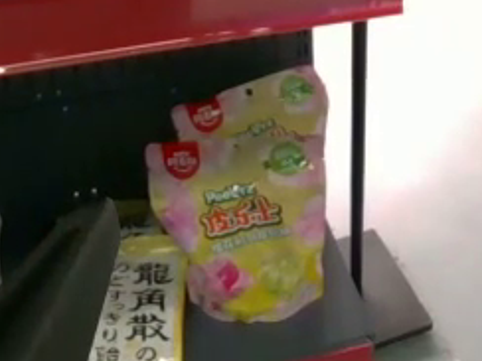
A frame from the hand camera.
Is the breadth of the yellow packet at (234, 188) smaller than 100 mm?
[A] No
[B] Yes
A
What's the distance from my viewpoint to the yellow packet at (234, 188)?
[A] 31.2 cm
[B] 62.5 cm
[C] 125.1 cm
B
